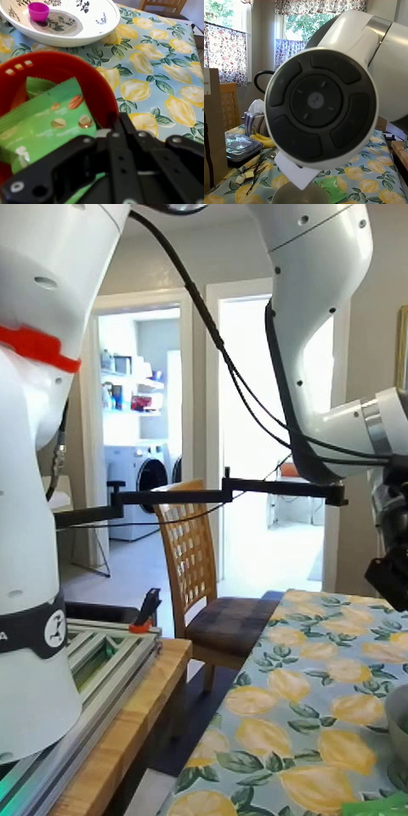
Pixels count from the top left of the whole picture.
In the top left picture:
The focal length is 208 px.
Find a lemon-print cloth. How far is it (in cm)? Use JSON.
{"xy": [150, 82], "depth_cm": 53.0}
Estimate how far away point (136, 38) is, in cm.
65.3
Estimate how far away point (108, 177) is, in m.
0.094
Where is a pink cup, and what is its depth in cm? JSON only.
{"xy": [39, 11], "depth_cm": 59.0}
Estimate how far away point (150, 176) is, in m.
0.095
